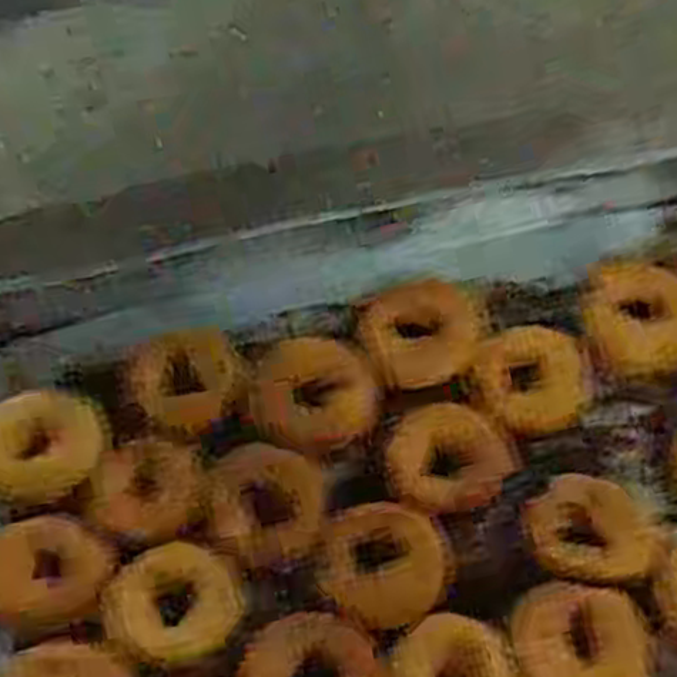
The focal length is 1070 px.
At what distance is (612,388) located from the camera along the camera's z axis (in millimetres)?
753

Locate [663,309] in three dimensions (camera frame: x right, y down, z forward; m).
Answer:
(0.238, -0.021, 0.772)

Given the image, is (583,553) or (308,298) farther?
(308,298)

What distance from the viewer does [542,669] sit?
0.641 metres

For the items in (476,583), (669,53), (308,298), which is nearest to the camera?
(476,583)

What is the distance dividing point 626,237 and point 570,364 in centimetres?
11.4

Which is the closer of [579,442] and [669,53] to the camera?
[579,442]

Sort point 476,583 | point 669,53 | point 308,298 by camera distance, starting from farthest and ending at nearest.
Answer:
point 669,53
point 308,298
point 476,583

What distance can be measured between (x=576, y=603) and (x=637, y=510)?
0.270 ft

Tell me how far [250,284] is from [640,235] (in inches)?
11.95

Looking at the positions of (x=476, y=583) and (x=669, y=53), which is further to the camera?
(x=669, y=53)

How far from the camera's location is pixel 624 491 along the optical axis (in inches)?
27.90

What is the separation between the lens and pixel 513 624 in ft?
2.156

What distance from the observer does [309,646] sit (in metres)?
0.670

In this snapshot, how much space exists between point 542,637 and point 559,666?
0.020 metres

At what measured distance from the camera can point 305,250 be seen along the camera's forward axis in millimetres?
880

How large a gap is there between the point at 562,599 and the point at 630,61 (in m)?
0.611

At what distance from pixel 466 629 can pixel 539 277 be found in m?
0.294

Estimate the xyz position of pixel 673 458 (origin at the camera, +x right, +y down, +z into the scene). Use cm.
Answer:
(23.4, 8.3, 72.7)

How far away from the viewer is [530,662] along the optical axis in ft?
2.108

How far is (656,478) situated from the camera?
0.723 metres

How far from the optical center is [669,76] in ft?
3.612

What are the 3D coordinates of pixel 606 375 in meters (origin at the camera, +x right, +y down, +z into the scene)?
(0.193, 0.026, 0.757)
